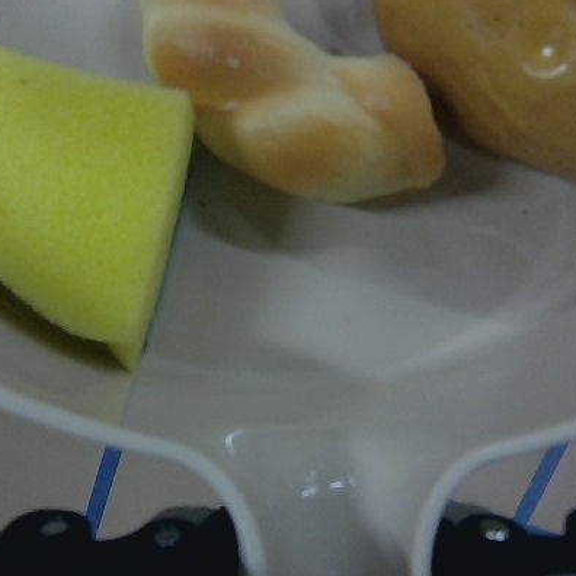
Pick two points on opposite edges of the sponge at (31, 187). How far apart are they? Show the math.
True size ≈ 4.8 cm
Opposite edges: (6, 286), (62, 67)
Size in the image = √((62 − 6)² + (286 − 67)²) = 226 px
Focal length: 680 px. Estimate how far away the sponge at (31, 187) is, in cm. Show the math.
Depth = focal length × true size / size in the image = 680 × 4.8 / 226 = 14.4 cm
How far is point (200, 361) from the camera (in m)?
0.166
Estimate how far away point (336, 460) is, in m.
0.125
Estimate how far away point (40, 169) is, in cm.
14.3
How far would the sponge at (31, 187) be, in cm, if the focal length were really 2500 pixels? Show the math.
Depth = focal length × true size / size in the image = 2500 × 4.8 / 226 = 53.1 cm
